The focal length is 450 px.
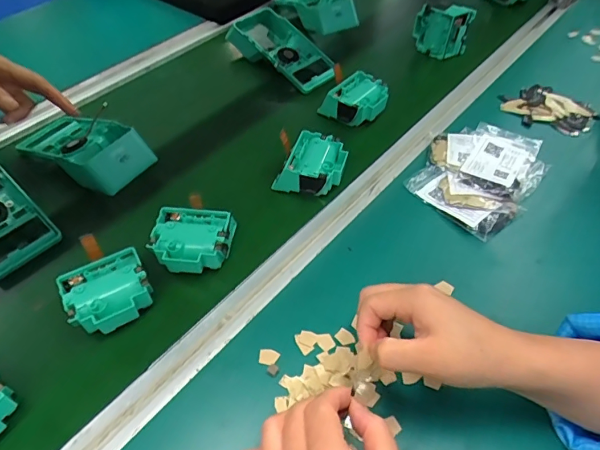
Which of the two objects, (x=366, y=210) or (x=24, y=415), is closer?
(x=24, y=415)

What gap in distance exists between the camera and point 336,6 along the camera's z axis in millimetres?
756

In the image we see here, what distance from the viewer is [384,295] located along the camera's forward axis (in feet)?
1.18

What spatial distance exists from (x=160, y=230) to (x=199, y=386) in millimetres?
160

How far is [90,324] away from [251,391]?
15.4 cm

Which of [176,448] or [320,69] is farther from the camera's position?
[320,69]

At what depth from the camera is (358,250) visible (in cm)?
49.1

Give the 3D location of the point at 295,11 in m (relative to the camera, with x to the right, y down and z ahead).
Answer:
(-0.008, -0.366, 0.772)

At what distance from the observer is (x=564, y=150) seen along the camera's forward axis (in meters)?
0.60

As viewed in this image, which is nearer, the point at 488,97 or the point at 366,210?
the point at 366,210

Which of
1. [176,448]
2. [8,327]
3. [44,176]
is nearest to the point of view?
[176,448]

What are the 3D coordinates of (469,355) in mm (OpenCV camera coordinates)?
(118, 91, 315)

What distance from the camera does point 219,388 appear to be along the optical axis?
0.39 meters

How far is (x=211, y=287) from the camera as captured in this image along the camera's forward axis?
1.559ft

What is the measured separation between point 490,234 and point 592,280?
0.11 meters

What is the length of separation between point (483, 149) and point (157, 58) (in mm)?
519

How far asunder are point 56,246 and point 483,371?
445 mm

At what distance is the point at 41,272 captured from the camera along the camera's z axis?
1.578ft

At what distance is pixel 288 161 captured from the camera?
20.95 inches

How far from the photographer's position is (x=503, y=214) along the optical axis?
1.694 ft

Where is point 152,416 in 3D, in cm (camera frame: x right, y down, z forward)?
(-12.3, 15.9, 37.5)

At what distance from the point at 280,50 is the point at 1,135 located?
39.4 cm

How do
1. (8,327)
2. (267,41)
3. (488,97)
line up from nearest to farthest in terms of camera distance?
(8,327) < (488,97) < (267,41)
